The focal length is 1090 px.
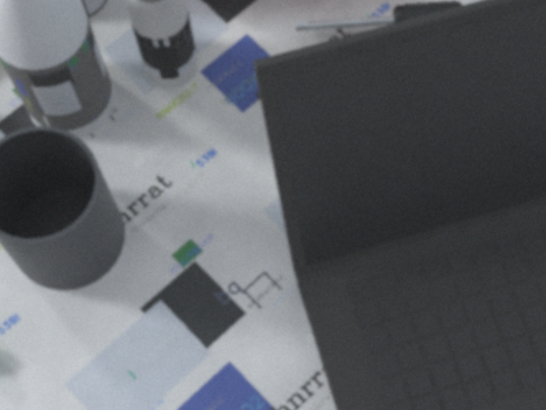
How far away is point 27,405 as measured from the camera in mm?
774

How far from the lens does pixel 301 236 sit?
0.757m

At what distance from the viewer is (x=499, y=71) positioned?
69.0 centimetres

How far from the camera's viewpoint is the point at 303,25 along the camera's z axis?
0.862 metres

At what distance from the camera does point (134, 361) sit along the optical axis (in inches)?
30.80

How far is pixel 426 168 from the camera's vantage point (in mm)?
739

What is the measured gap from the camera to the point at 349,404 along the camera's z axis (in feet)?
2.468
